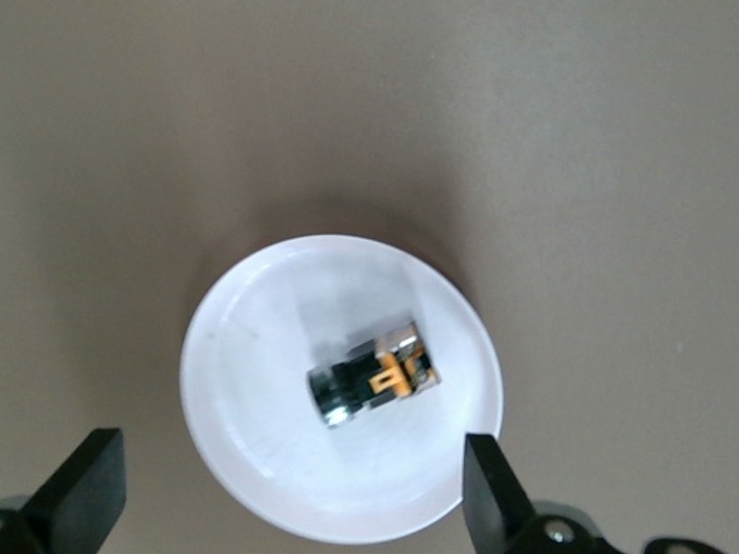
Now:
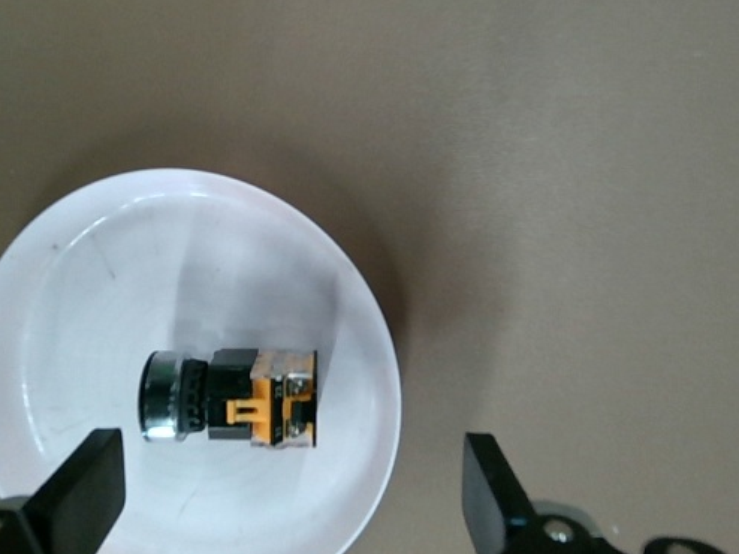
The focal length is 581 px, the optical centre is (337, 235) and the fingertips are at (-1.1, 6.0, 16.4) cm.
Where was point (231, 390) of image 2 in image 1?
[368, 371]
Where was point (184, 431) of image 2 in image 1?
[352, 412]
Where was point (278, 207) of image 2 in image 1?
[341, 240]
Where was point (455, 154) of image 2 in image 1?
[439, 148]
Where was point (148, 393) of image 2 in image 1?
[319, 397]
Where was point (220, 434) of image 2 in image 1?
[376, 403]
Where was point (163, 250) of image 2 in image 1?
[281, 303]
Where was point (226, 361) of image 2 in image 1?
[357, 355]
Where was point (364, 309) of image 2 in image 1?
[430, 279]
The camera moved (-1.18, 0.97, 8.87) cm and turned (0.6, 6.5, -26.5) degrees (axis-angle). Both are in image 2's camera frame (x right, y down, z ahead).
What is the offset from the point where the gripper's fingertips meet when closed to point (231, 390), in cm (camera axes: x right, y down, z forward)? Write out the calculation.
Same point in image 1: (368, 371)
Lens distortion: small
Without the rotation = (368, 371) rotated by (-0.6, -6.5, 26.5) degrees = (238, 363)
Disparity in y = 363 − 390 = -27 px
Pixels from centre = 363 − 235 = 128 px
Depth = (focal length × move down − pixels from centre × move ahead) ÷ disparity = (581 × 0.97 − 128 × 8.87) ÷ (-27) = (563.57 − 1135.36) ÷ (-27) = -571.79 ÷ (-27) = 21.2 cm
Right of the camera = (x − centre x) × depth ÷ focal length = (231 − 337) × 21.2 ÷ 581 = -3.9 cm
Down from the camera = (y − centre y) × depth ÷ focal length = (390 − 235) × 21.2 ÷ 581 = 5.7 cm
Offset = (right, down, depth) − fingertips = (-3.9, 5.7, 21.2) − (-1.1, 6.0, 16.4) = (-2.8, -0.3, 4.8) cm
Between the fingers? no
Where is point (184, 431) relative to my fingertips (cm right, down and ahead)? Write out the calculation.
Same point in image 1: (352, 412)
Lens distortion: small
Without the rotation = (352, 412) rotated by (-0.6, -6.5, 26.5) degrees = (205, 393)
Disparity in y = 393 − 431 = -38 px
Pixels from centre = 393 − 235 = 158 px
Depth = (focal length × move down − pixels from centre × move ahead) ÷ disparity = (581 × 0.97 − 158 × 8.87) ÷ (-38) = (563.57 − 1401.46) ÷ (-38) = -837.89 ÷ (-38) = 22.0 cm
Right of the camera = (x − centre x) × depth ÷ focal length = (184 − 337) × 22.0 ÷ 581 = -5.8 cm
Down from the camera = (y − centre y) × depth ÷ focal length = (431 − 235) × 22.0 ÷ 581 = 7.4 cm
Offset = (right, down, depth) − fingertips = (-5.8, 7.4, 22.0) − (-1.1, 6.0, 16.4) = (-4.7, 1.4, 5.6) cm
Between the fingers? no
